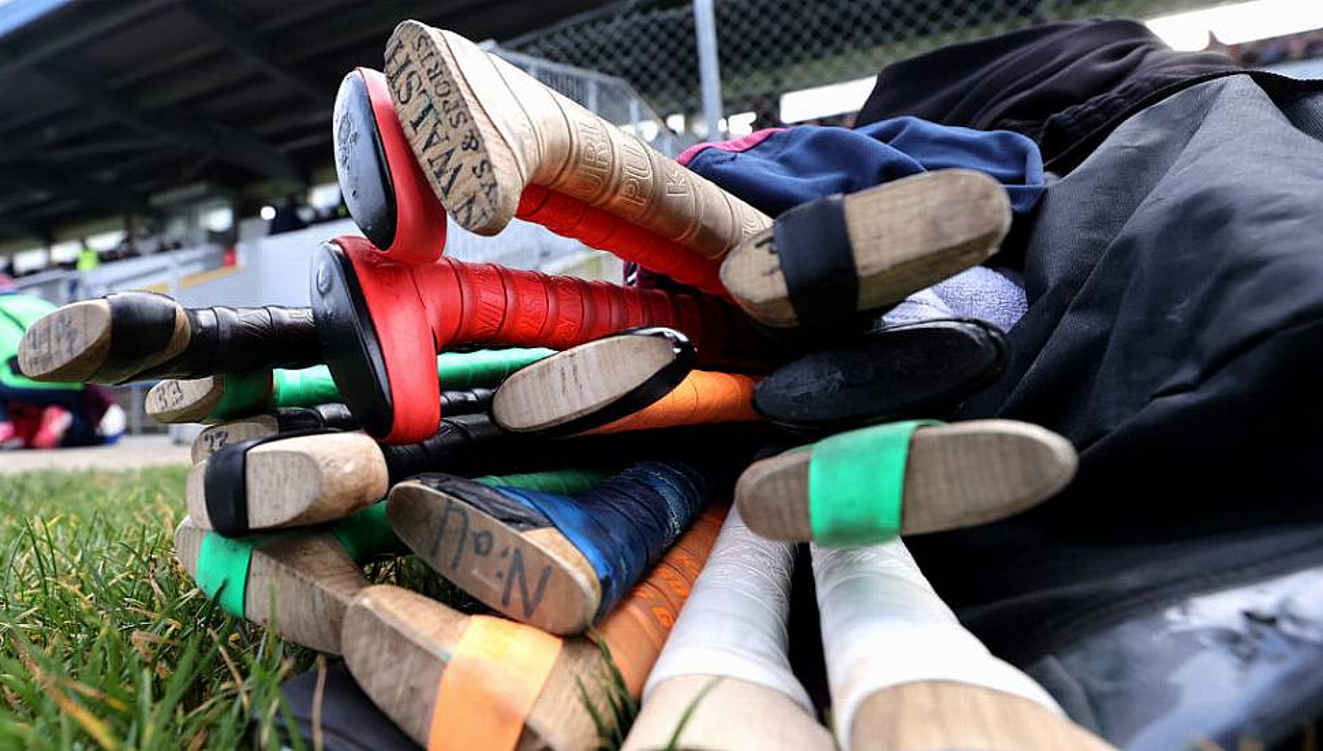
Seen from the camera, the hurley grip located at (580, 313) lies at a depth of 26.9 cm.
Between the hurley stick located at (479, 312) and the white grip tape located at (736, 616), the lens is nearest to the white grip tape.
The scene depth at the orange grip tape located at (658, 601) is 21.7 cm.
Measured from the camera, the navy blue grip tape located at (624, 522) is 21.9 cm away.
